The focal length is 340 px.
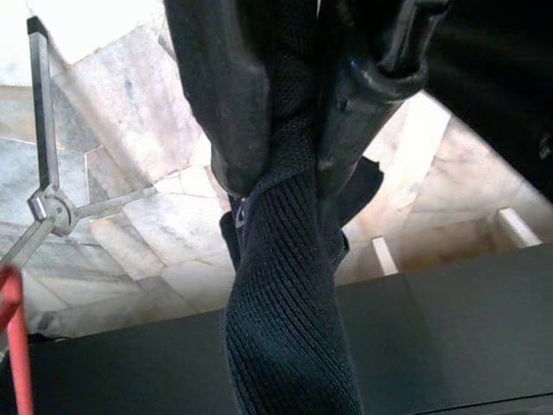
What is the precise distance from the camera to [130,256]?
1.07 meters

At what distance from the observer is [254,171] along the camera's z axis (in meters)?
0.07

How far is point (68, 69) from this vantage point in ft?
2.27

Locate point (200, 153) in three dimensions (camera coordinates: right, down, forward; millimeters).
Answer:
(-188, -149, 847)

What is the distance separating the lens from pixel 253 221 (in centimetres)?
7.1

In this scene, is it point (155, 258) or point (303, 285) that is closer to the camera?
point (303, 285)

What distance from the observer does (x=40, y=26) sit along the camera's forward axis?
2.071 ft

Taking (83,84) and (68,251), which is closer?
(83,84)

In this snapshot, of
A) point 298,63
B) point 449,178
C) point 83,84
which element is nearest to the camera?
point 298,63

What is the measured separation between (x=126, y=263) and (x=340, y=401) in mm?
1145

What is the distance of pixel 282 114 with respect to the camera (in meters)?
0.07

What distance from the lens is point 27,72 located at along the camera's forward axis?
0.69 meters

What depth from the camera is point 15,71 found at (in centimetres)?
69.2

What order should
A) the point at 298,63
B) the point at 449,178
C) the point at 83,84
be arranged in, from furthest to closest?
1. the point at 449,178
2. the point at 83,84
3. the point at 298,63

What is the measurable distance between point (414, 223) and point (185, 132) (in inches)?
28.78

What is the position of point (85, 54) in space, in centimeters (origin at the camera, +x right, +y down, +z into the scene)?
(-37.9, -31.6, 67.7)

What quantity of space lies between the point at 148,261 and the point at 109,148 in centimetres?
41.3

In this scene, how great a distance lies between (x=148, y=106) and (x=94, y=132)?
0.15m

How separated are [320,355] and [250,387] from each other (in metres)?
0.01

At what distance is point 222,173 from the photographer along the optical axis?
0.08m

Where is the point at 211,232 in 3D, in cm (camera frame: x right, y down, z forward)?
(-19.5, 5.5, 102.9)
